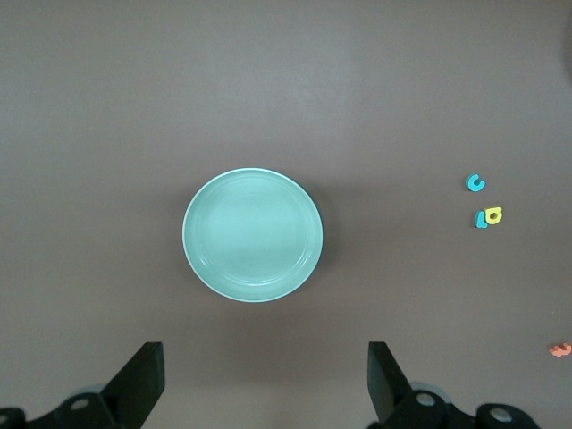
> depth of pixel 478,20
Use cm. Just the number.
45.4
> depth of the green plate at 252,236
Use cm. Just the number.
51.1
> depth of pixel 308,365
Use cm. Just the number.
56.8
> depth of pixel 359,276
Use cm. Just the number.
53.4
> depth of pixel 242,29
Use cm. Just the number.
45.0
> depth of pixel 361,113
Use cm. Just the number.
47.8
